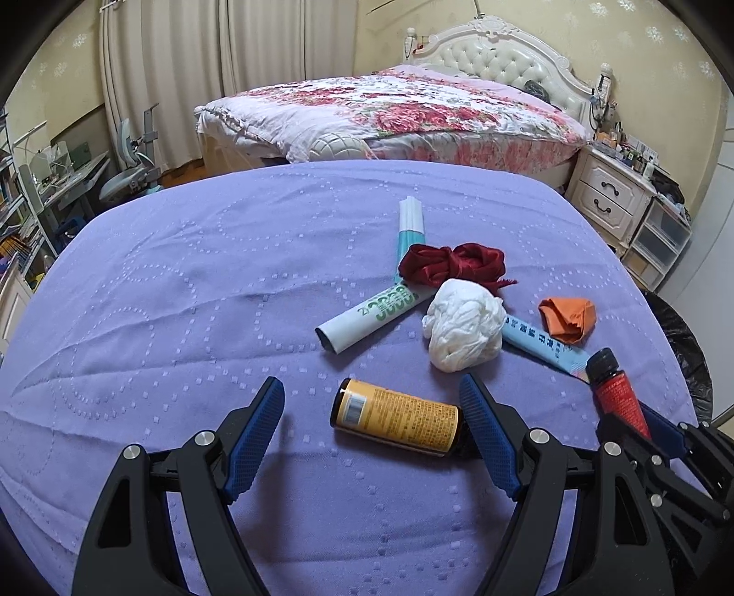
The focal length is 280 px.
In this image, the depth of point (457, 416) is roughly 10.7 cm.
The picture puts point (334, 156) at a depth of 36.0 cm.
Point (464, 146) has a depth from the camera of 58.1 cm.
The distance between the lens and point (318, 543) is 8.5 cm.
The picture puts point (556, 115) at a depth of 98.4 cm.
